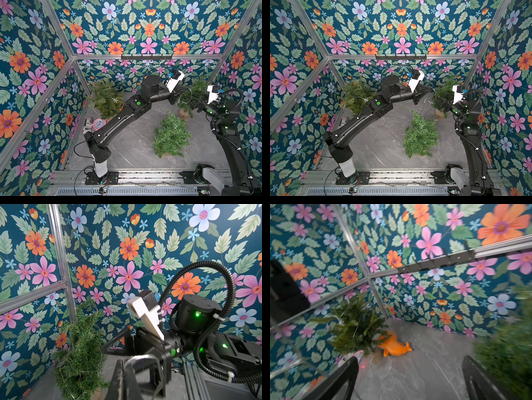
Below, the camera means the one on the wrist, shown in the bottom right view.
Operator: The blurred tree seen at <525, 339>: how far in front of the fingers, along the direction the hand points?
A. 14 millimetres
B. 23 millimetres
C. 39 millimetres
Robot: C
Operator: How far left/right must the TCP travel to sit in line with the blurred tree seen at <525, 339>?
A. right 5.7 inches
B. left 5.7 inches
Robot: A
